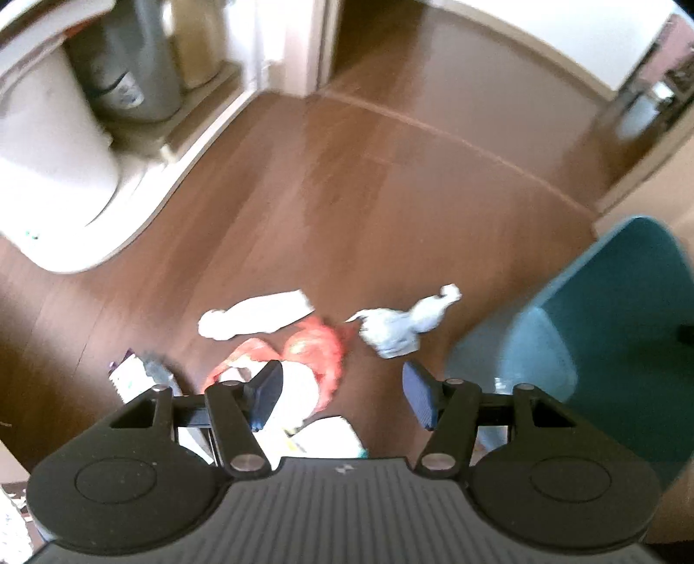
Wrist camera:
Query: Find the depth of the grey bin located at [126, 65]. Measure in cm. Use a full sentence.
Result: From the lens, the grey bin located at [126, 65] is about 32.4cm away.
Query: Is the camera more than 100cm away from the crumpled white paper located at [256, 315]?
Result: No.
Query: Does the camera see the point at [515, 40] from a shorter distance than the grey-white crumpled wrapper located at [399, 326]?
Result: No.
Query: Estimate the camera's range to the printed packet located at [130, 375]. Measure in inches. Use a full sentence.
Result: From the viewpoint of this photo, the printed packet located at [130, 375] is 13.2in away.
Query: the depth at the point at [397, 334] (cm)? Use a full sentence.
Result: The distance between the lens and the point at [397, 334] is 44.0cm.
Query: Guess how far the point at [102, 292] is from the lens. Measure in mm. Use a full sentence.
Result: The point at [102, 292] has a depth from the camera of 411mm.
